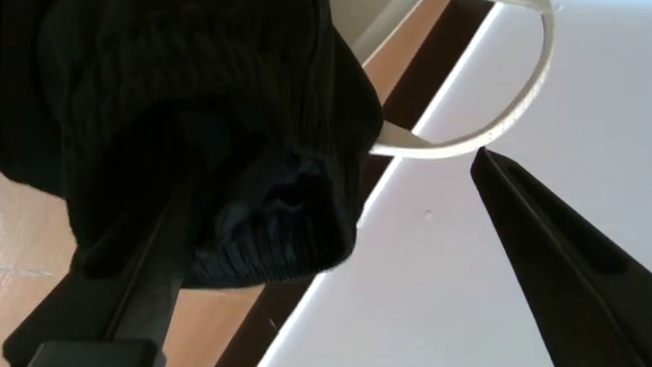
The distance between the camera and the spot at 486,239 comes out to 23.5 inches.
The scene depth at the spot at 282,13 is 4.9 inches.
The distance between the lens and the spot at 329,296 is 29.1 inches.
Between the spot at 470,206 and the spot at 305,287, the one lying at greater depth is the spot at 305,287.
In the comparison between the spot at 27,274 and the spot at 425,129, the closer to the camera is the spot at 27,274.
The distance separating the spot at 425,129 and the spot at 282,13 is roughly 24.9 inches.
